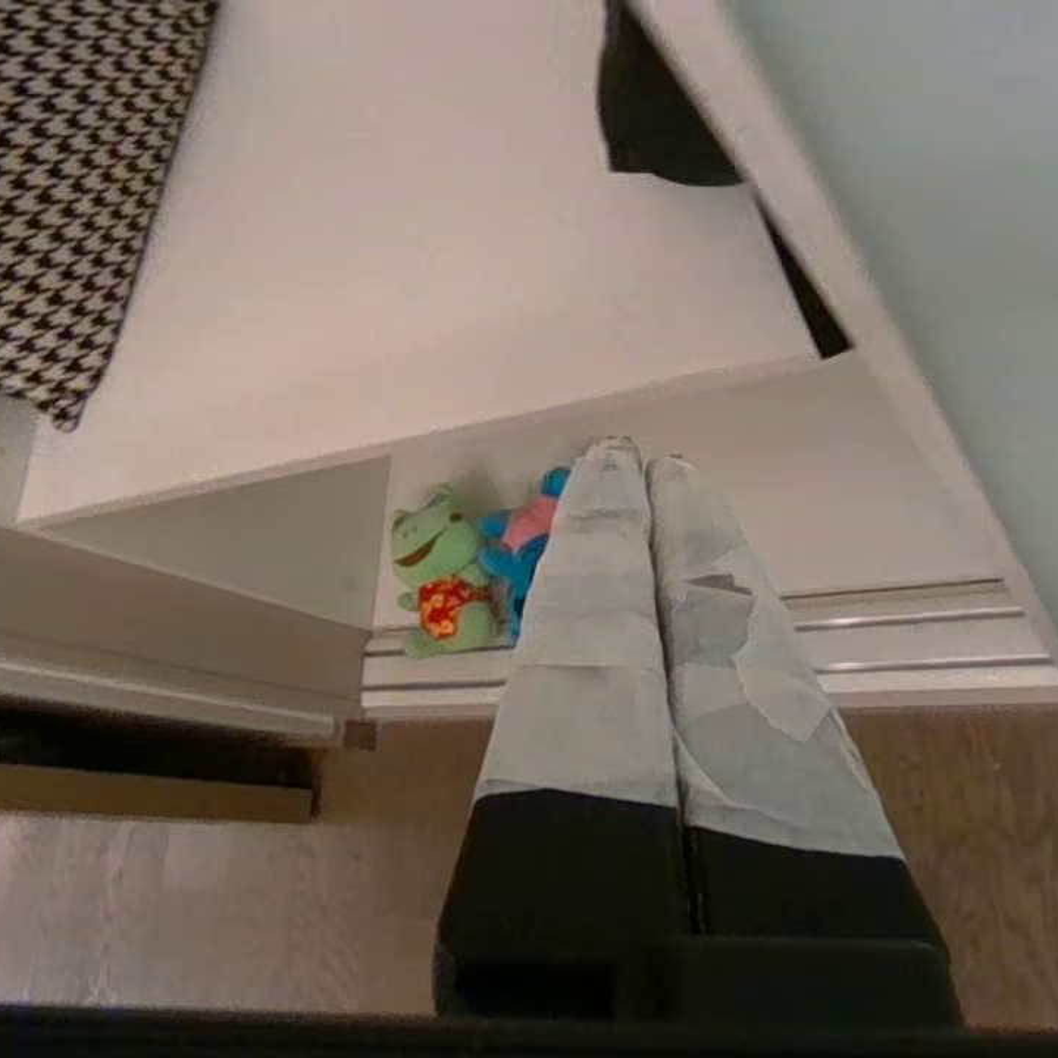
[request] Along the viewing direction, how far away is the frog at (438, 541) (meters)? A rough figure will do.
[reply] Depth: 1.05 meters.
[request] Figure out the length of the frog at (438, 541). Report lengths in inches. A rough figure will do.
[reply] 7 inches end to end.
